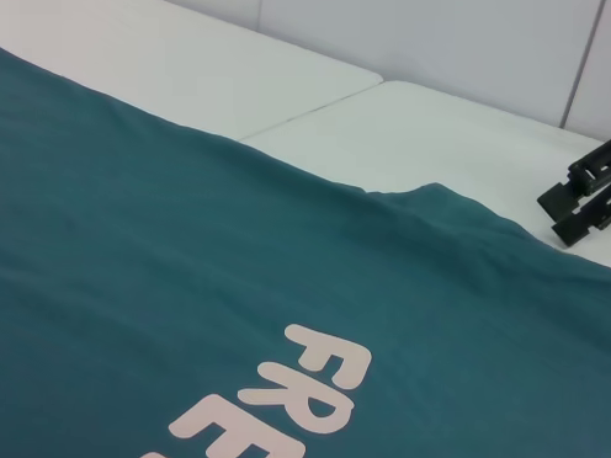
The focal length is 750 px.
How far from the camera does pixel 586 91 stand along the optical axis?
76.5 centimetres

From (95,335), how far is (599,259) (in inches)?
13.89

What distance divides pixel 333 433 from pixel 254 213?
7.88 inches

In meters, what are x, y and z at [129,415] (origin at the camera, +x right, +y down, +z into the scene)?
(-0.074, 0.079, 0.320)

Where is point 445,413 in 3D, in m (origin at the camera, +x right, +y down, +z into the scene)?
(0.065, 0.087, 0.356)

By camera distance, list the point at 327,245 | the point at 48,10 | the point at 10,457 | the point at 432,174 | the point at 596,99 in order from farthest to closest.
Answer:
1. the point at 48,10
2. the point at 596,99
3. the point at 432,174
4. the point at 327,245
5. the point at 10,457

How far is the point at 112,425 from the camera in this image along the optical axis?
314mm

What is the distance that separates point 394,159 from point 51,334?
1.177 feet

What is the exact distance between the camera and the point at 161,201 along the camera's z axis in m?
0.493

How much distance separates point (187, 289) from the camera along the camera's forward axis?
1.340ft

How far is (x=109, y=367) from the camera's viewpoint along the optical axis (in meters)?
0.344

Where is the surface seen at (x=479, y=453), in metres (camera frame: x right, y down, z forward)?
(0.077, 0.099, 0.337)

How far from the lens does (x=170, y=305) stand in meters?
0.393

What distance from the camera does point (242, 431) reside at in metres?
0.323

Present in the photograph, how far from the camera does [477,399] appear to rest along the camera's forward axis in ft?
1.211

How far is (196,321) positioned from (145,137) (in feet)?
0.771

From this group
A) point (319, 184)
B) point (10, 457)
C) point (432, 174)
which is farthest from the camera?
point (432, 174)

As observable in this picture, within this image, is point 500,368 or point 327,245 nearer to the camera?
point 500,368

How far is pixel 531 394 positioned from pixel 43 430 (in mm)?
230

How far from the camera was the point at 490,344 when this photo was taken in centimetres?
40.9

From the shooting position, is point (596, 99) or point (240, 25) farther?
point (240, 25)

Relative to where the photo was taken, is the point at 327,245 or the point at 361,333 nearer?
the point at 361,333

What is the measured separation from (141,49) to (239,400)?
540 mm
